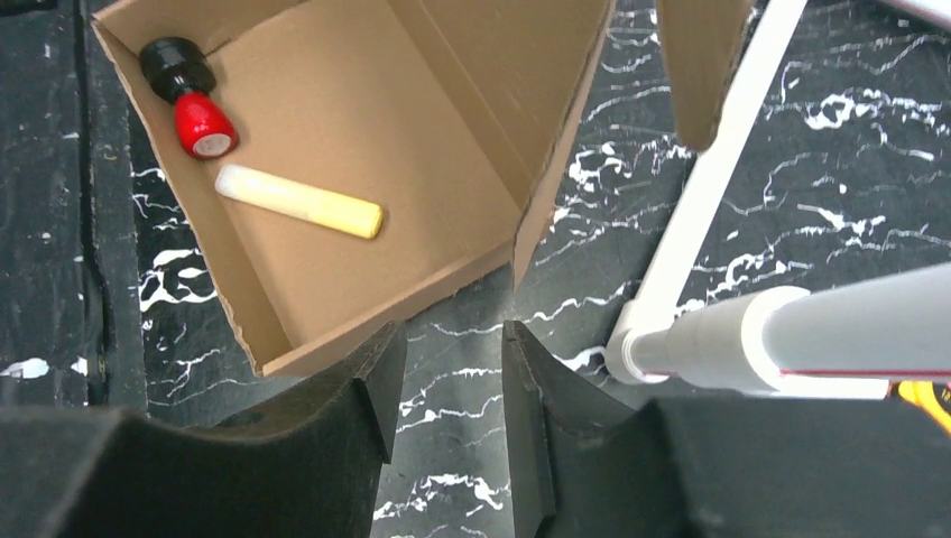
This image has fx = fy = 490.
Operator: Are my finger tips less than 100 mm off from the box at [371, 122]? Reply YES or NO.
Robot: NO
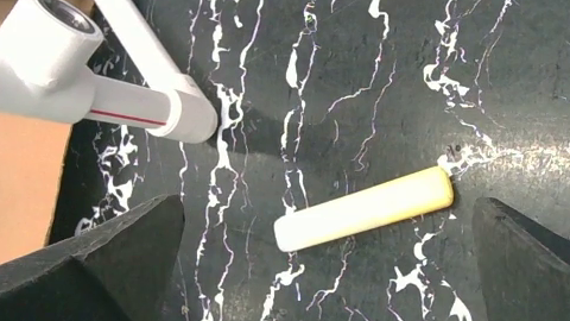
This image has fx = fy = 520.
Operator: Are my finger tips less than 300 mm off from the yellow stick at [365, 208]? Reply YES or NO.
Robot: YES
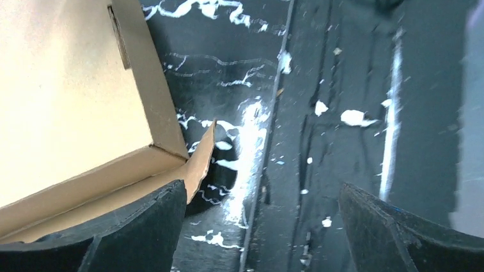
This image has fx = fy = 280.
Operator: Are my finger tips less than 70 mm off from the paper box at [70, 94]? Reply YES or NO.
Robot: NO
